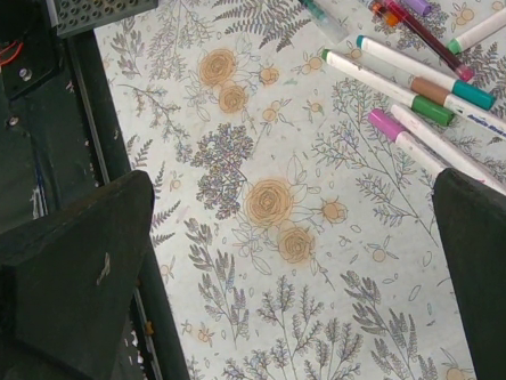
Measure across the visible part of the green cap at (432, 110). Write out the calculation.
True span ≈ 3.1 cm
Endpoints: (413, 100), (450, 120)
Apparent span = √((450 - 413)² + (120 - 100)²) = 42 px
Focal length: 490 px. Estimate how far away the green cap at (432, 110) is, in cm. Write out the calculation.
Depth = focal length × true span / apparent span = 490 × 3.1 / 42 = 36.2 cm
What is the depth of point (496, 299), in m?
0.10
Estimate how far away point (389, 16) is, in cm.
42.1
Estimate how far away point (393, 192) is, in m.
0.37
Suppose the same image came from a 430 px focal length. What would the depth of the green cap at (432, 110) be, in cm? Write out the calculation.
Depth = focal length × true span / apparent span = 430 × 3.1 / 42 = 31.7 cm
